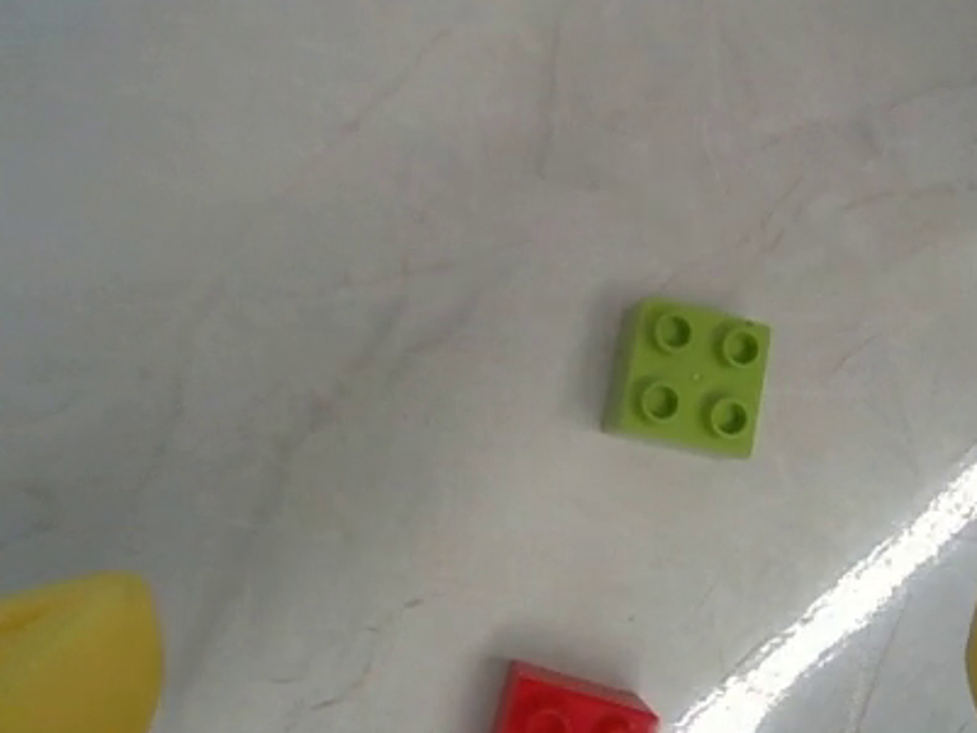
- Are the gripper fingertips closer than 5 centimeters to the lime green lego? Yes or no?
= no
